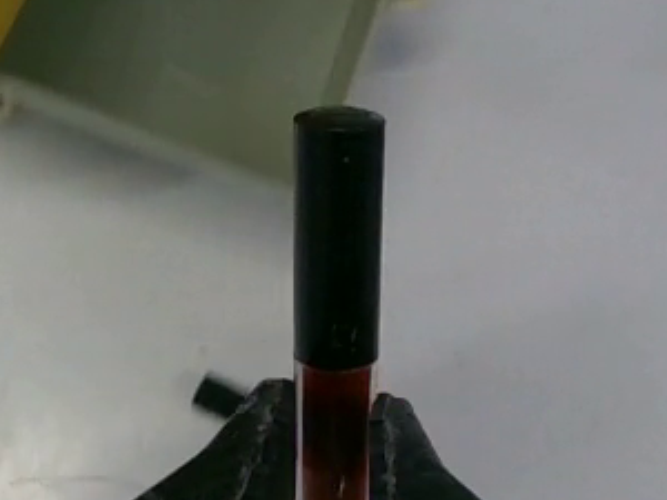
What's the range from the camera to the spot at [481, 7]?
38.9cm
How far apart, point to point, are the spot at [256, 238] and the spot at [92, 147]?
6.9cm
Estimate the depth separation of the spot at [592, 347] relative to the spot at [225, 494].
26.4cm
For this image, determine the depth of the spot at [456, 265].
35.4cm
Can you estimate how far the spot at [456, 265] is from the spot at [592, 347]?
6.8cm
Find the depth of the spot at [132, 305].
31.8cm
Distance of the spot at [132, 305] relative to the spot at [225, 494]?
23.0cm
